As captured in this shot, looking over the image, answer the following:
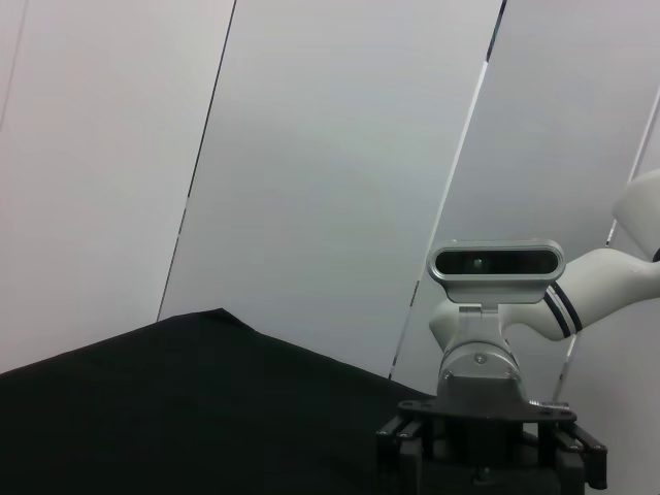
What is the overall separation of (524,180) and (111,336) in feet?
2.13

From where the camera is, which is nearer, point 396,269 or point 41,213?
point 41,213

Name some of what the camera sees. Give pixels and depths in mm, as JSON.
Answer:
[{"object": "tablecloth", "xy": [186, 402], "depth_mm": 706}]

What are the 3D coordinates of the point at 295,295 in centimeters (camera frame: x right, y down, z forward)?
(-4.2, 6.8, 94.2)

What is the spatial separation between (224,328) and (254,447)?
0.35m

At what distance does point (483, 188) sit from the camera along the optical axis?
3.203ft

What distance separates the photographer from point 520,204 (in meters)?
0.98

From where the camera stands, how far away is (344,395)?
842mm

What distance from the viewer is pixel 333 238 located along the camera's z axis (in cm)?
92.7

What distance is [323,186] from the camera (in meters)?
0.92

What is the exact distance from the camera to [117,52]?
704 mm

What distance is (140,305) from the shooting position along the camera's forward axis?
0.91 meters

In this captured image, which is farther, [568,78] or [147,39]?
[568,78]

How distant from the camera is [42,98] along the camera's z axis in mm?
623

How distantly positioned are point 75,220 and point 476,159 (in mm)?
584

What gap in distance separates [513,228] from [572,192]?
0.343 ft

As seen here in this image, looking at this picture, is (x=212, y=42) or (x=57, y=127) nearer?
(x=57, y=127)

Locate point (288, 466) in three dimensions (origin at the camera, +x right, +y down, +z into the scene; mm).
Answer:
(-35, 218, 634)
